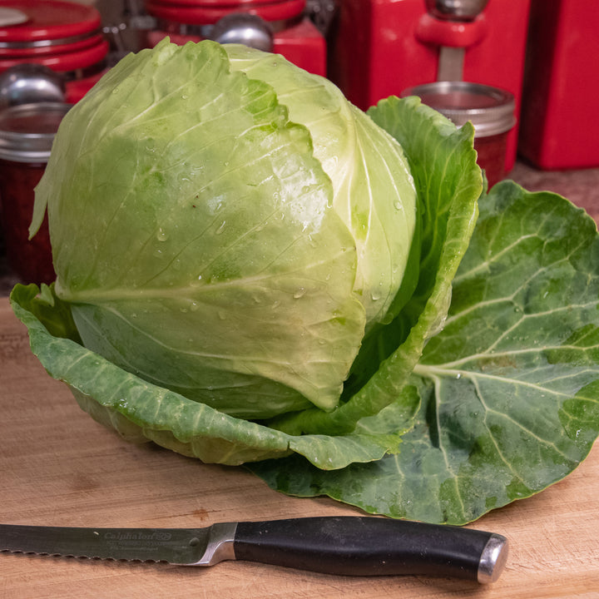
The cabbage at 226,227 is roughly 17 cm across.
Between the cabbage at 226,227 and the silver jar lid at 469,105, the more distant from the lens is the silver jar lid.
The actual distance between the black knife handle at 373,548 and the silver jar lid at 469,105 is close to 37 cm.
The longest side of the black knife handle at 373,548 is approximately 12 cm.
Judging from the image, the silver jar lid at 469,105 is about 8 cm long.
